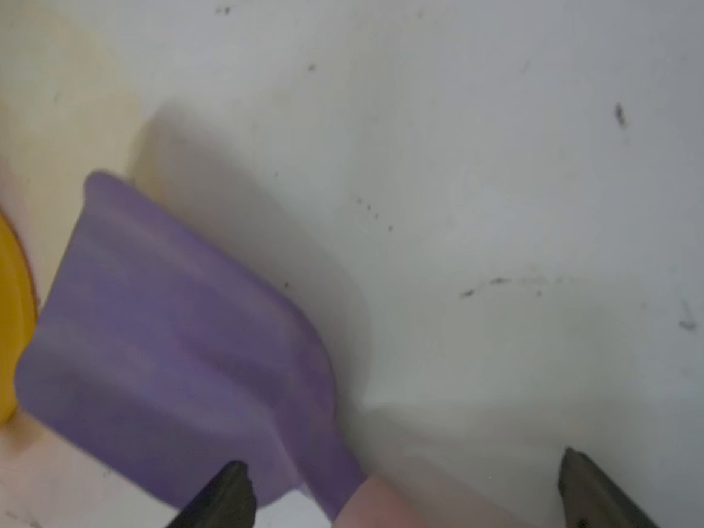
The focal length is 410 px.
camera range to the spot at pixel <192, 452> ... 11.7 centimeters
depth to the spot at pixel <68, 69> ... 14.3 centimeters
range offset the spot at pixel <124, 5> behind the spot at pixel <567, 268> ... 4.3 centimeters
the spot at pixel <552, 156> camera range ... 8.8 centimeters
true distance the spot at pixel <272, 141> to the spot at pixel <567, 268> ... 8.3 centimeters
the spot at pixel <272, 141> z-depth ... 11.6 centimeters
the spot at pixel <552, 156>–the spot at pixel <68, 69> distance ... 15.3 centimeters
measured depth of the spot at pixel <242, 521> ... 9.8 centimeters
